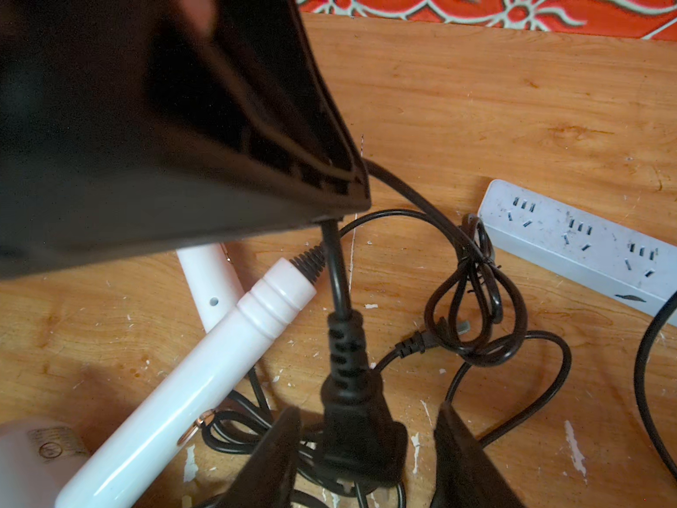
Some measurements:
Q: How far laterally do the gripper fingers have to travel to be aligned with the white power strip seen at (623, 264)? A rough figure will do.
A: Right: 18 centimeters.
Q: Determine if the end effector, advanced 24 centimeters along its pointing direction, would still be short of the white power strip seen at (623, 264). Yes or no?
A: No.
